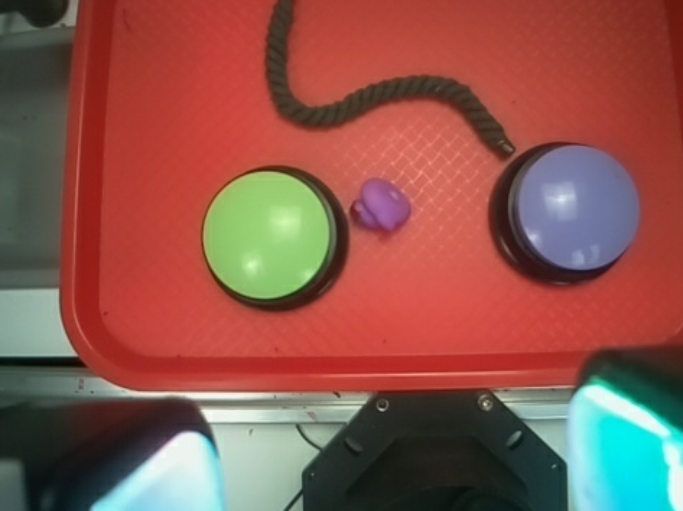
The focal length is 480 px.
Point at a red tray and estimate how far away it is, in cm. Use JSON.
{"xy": [653, 77], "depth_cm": 31.3}
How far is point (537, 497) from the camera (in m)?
0.27
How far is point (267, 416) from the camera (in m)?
0.29
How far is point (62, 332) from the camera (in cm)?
29.4
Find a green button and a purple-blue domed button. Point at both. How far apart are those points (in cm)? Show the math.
Green button: pixel (264, 236), depth: about 26.5 cm
Purple-blue domed button: pixel (572, 208), depth: about 26.5 cm
Offset across the image: about 17.2 cm
Depth offset = 26.5 - 26.5 = 0.0 cm
Distance = sqrt(offset across the image^2 + depth offset^2) = sqrt(17.2^2 + 0.0^2) = 17.2 cm
